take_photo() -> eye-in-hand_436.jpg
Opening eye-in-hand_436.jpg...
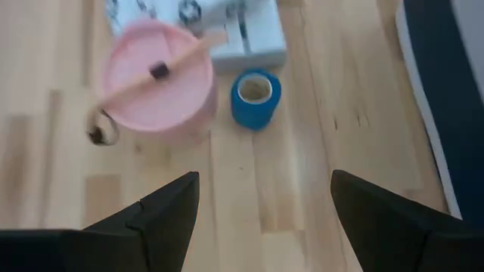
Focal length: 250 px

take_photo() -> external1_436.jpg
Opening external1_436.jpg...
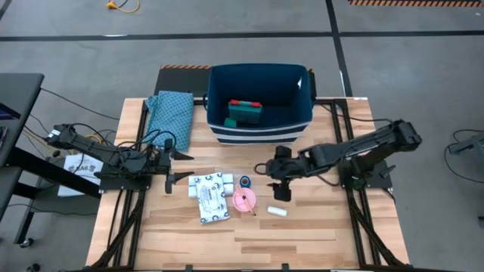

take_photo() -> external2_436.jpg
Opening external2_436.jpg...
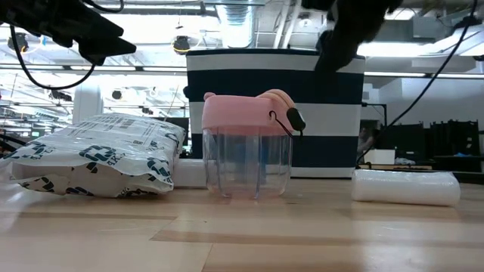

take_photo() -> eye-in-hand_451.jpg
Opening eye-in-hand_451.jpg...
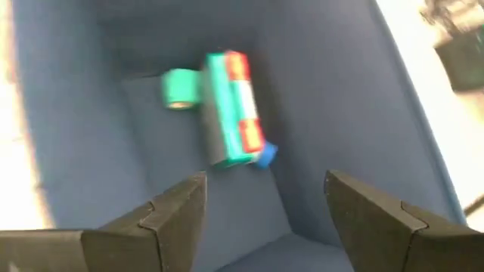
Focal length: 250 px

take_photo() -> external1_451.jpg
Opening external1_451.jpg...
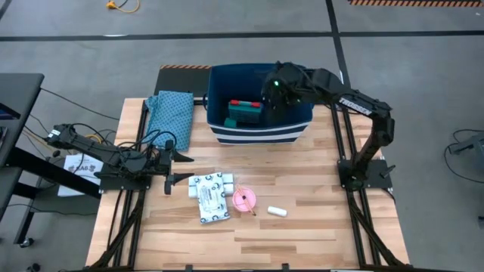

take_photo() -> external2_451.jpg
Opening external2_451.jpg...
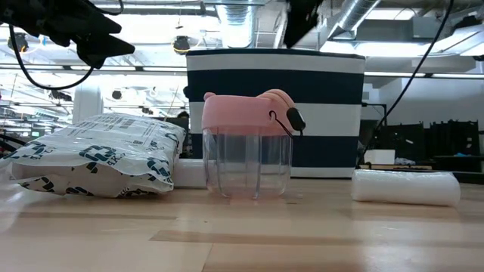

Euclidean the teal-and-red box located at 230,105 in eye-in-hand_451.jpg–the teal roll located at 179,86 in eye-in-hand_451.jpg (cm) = 11.6
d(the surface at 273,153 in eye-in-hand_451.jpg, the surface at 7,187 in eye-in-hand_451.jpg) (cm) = 37.4
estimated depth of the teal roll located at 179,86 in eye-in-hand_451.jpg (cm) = 37.9
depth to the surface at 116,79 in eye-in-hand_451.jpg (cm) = 33.9
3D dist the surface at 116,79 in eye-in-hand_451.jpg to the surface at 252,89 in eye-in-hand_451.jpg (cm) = 21.7
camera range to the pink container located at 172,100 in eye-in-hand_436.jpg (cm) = 17.6
